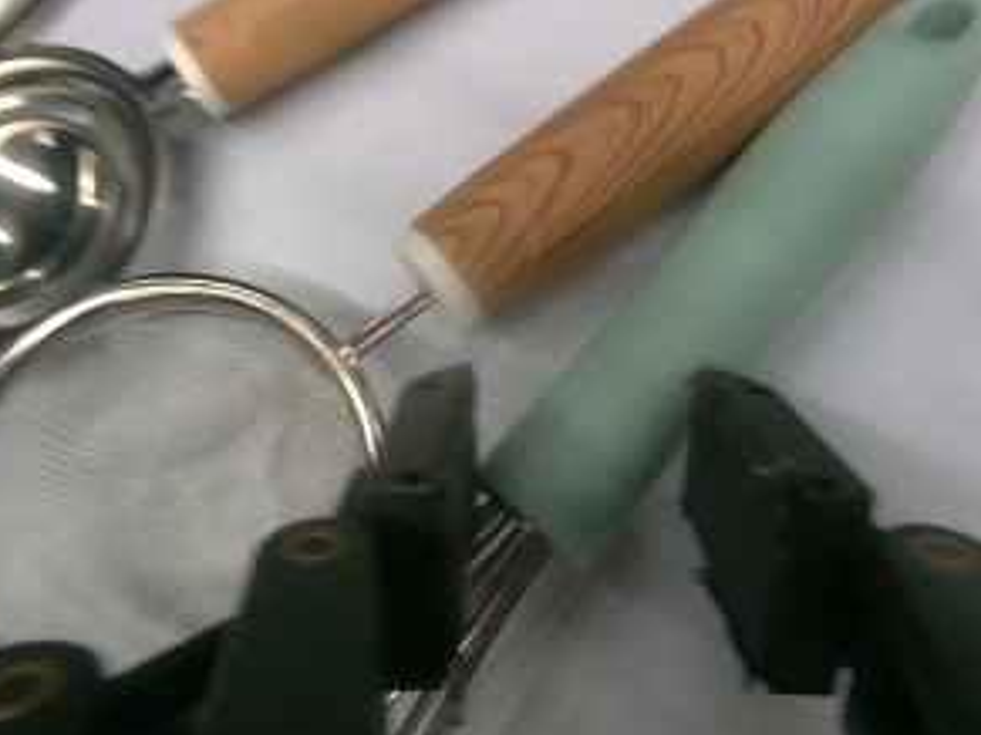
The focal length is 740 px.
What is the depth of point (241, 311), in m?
0.120
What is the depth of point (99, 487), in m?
0.143
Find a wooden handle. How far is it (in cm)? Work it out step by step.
Position in the image: (645, 136)
Opposite edges: (614, 72), (693, 181)
Size in pixels = sqrt((693 - 614)^2 + (181 - 72)^2) = 135 px
Physical size: about 2.3 cm
Distance = focal length * physical size / size in pixels = 740 * 2.3 / 135 = 12.6 cm
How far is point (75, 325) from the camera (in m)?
0.118
